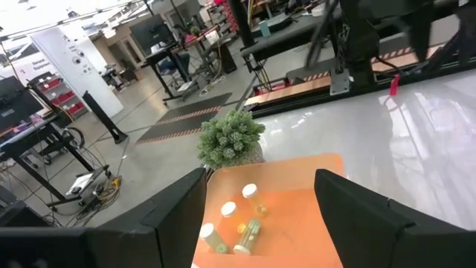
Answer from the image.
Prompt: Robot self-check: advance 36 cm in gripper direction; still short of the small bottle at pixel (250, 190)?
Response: no

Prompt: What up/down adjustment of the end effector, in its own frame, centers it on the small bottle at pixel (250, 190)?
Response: down: 17.3 cm

